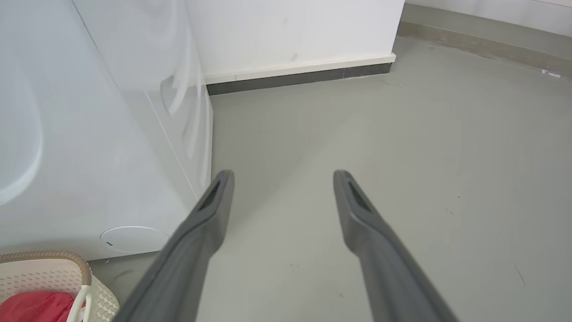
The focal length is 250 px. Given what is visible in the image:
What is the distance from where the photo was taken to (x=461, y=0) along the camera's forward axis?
1233 mm

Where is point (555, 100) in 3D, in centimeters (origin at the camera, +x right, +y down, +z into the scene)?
(91.1, -20.2, 83.6)

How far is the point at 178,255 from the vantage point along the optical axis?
7.1 centimetres

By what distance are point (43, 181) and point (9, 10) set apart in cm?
21.2

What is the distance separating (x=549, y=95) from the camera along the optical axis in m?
0.860

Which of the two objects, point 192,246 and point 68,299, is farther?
point 68,299

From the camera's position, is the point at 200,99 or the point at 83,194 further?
the point at 200,99

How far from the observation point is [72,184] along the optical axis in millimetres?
316

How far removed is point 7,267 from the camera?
0.367m

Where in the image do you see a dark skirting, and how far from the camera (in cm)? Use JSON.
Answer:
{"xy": [301, 76], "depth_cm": 92.4}

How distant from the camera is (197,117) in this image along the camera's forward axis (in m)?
0.598

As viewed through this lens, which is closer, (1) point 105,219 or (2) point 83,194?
(2) point 83,194

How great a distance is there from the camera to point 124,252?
472mm

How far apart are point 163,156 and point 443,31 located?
130.0cm

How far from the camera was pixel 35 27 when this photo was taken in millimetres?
187

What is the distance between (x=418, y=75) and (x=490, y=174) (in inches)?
19.11

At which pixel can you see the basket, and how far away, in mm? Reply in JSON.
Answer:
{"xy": [31, 278], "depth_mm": 395}

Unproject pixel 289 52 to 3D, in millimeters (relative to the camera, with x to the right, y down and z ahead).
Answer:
(10, -368, 853)

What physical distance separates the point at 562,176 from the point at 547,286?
13.13 inches
